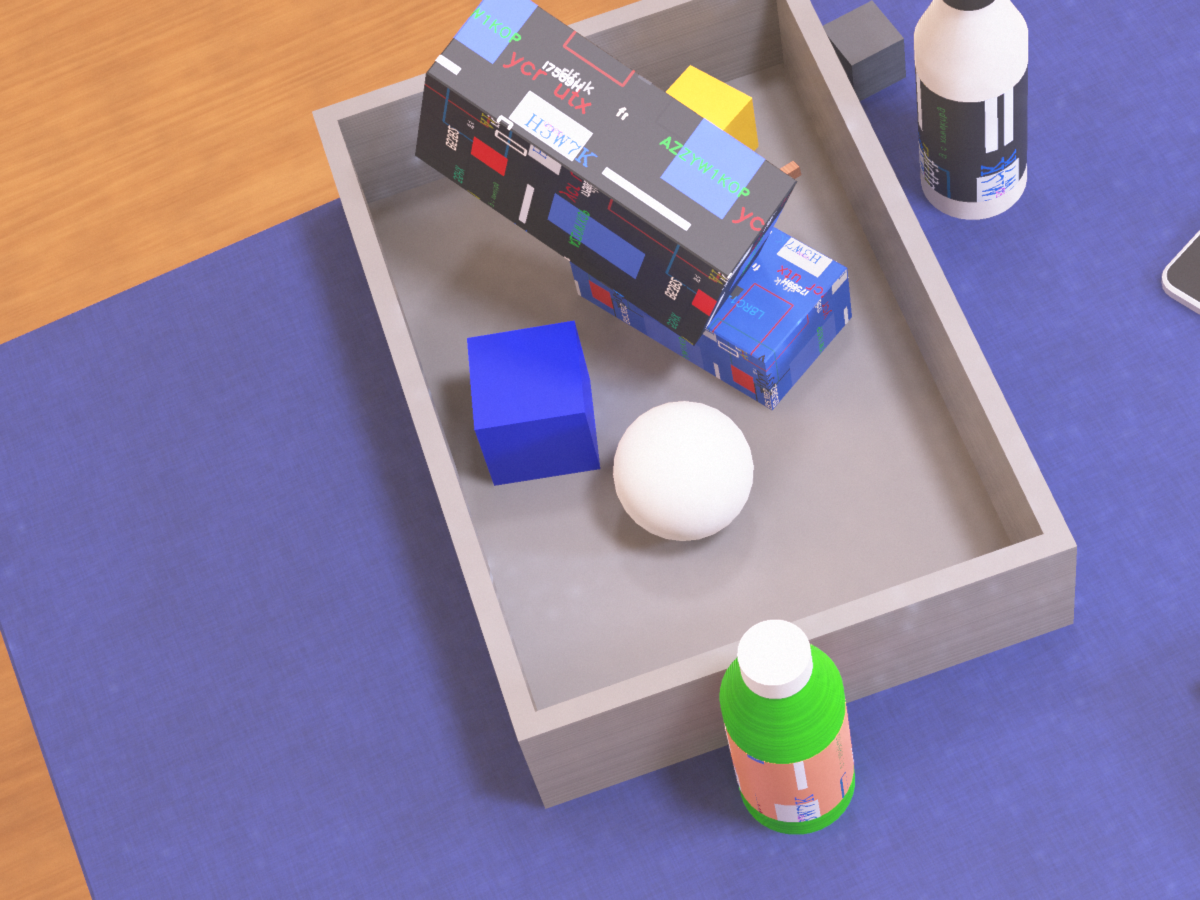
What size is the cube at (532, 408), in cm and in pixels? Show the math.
Physical size ≈ 7.4 cm
Opposite edges: (520, 329), (543, 477)
Size in the image = √((543 − 520)² + (477 − 329)²) = 150 px
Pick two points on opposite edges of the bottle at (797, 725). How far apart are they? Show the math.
Physical size ≈ 5.1 cm
Opposite edges: (727, 737), (847, 717)
Size in the image = √((847 − 727)² + (737 − 717)²) = 122 px
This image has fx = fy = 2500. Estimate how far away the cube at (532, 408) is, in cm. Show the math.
Depth = focal length × physical size / size in the image = 2500 × 7.4 / 150 = 123.3 cm
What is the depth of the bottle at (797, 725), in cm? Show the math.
Depth = focal length × physical size / size in the image = 2500 × 5.1 / 122 = 104.5 cm
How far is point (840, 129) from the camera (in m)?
1.259
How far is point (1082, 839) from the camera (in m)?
1.110
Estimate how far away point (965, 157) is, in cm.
124.6
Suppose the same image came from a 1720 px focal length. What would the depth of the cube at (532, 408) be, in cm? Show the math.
Depth = focal length × physical size / size in the image = 1720 × 7.4 / 150 = 84.9 cm
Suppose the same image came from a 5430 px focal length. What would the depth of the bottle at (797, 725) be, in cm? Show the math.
Depth = focal length × physical size / size in the image = 5430 × 5.1 / 122 = 227.0 cm
